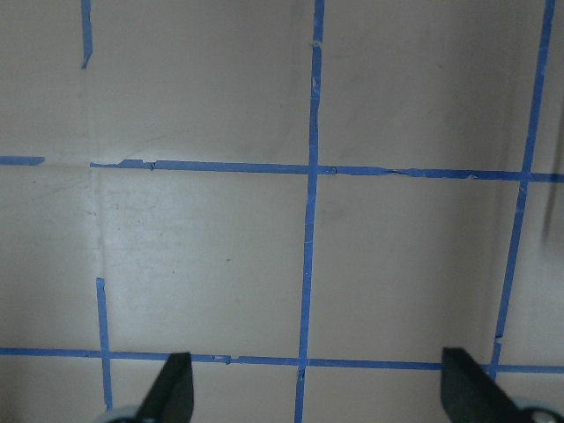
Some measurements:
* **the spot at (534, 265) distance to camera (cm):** 48.1
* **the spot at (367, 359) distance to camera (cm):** 51.0
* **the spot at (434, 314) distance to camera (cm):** 49.6
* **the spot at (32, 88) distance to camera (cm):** 44.5
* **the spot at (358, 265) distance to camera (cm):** 48.4
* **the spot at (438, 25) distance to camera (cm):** 42.7
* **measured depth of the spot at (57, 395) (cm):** 52.6
